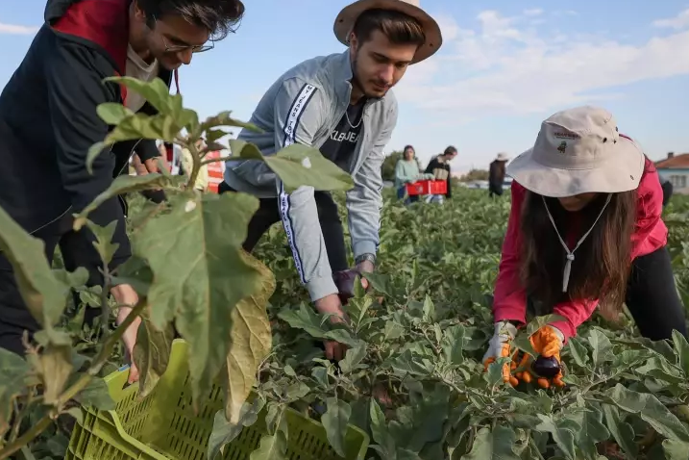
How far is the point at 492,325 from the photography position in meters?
2.62

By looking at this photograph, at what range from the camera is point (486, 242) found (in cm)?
506

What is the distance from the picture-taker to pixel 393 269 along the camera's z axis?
10.7ft

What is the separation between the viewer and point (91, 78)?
5.94 ft

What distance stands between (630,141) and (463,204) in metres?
6.16

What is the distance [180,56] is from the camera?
2.00 m

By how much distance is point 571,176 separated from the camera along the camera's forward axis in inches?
86.1

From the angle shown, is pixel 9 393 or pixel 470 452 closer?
pixel 9 393

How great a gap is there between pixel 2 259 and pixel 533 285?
1.86 meters

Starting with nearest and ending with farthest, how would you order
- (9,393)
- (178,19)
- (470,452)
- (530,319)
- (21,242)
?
(21,242), (9,393), (470,452), (178,19), (530,319)

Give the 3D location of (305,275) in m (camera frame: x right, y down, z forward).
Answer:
(-0.14, 0.16, 2.29)

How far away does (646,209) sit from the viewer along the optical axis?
2.52 metres

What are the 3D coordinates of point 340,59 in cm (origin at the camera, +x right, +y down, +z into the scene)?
(-2, -68, 259)

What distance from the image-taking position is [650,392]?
1844 mm

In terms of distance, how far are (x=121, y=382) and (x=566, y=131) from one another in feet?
5.11

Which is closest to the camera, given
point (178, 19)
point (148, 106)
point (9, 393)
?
point (9, 393)

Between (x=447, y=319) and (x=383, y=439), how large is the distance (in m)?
1.07

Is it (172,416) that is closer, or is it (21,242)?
(21,242)

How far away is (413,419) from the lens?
5.72ft

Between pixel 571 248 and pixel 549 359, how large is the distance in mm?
768

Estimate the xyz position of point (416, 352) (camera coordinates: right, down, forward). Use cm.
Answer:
(20, 35, 192)

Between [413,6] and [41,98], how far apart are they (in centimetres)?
132

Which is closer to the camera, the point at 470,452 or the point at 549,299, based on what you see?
the point at 470,452
